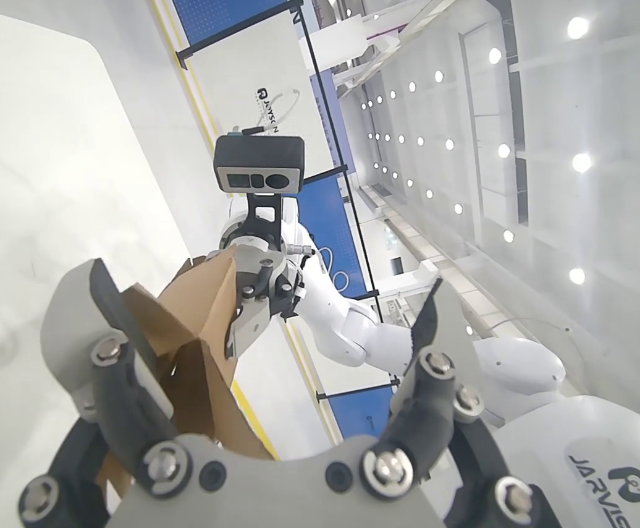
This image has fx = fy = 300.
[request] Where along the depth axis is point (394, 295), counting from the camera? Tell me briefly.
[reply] I'd say 613 cm.
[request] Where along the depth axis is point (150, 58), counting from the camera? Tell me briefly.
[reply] I'd say 196 cm.
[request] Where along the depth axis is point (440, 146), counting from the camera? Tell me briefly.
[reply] I'd say 566 cm.
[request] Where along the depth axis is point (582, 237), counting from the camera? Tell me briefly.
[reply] I'd say 386 cm.
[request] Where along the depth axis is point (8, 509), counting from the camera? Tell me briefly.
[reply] I'd say 19 cm.
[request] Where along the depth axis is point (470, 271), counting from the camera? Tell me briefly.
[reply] I'd say 575 cm.
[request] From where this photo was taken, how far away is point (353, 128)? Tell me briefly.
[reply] It's 669 cm away.
